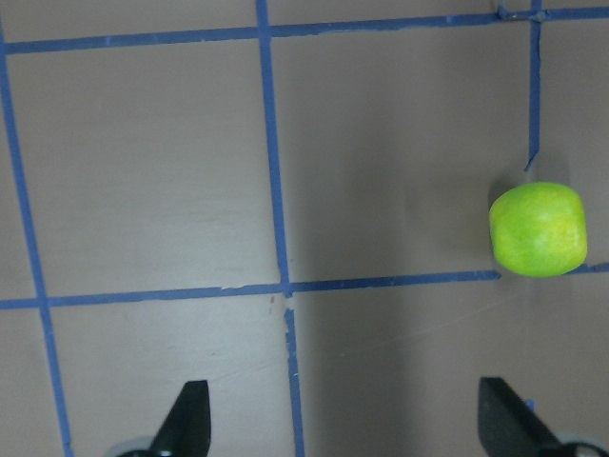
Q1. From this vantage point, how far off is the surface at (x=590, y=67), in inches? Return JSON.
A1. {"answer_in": 15.8}

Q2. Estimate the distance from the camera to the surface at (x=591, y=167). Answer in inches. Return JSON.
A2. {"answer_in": 16.4}

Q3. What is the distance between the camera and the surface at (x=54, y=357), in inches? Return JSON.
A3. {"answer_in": 17.4}

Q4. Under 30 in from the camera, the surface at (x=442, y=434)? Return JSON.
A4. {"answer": true}

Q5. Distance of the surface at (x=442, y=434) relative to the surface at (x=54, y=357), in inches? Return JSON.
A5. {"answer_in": 15.8}

